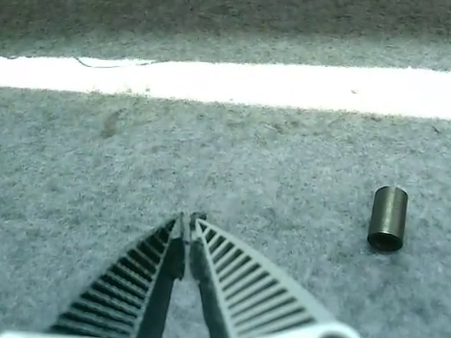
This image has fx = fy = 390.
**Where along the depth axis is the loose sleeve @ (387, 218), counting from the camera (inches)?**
8.5 in.

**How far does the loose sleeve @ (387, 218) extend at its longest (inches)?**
1.5 in.

